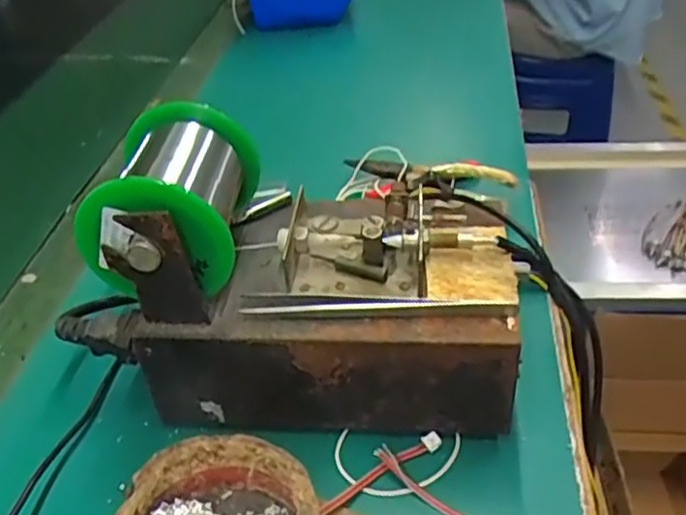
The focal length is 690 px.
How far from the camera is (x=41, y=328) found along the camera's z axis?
0.42 m

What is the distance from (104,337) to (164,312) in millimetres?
48

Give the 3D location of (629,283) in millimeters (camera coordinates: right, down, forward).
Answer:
(407, 36, 985)

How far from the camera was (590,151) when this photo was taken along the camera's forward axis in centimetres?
121.9

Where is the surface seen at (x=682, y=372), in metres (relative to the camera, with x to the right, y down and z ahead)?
(0.499, 0.169, 1.019)

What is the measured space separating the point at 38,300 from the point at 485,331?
0.29 meters

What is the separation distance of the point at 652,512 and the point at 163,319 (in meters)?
1.04

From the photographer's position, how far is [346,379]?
32.5 cm

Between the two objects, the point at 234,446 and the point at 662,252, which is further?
the point at 662,252

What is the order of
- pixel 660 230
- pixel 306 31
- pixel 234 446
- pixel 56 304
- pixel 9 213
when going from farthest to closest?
pixel 660 230 > pixel 306 31 > pixel 9 213 > pixel 56 304 > pixel 234 446

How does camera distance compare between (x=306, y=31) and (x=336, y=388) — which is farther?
(x=306, y=31)

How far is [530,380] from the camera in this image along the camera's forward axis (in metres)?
0.37

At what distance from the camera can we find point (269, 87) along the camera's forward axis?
89.7cm

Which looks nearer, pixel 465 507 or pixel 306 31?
pixel 465 507

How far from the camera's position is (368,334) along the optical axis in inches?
12.26

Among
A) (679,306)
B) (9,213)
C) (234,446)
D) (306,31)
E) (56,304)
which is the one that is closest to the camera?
(234,446)

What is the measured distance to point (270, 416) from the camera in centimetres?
35.0

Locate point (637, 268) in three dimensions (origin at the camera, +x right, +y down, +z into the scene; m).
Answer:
(0.428, 0.016, 1.008)

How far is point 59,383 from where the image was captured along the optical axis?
36.9cm

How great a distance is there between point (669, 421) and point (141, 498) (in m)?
1.00

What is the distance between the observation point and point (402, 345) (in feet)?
1.01

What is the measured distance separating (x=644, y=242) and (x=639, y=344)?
0.557 ft

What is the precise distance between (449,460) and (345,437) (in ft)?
0.17
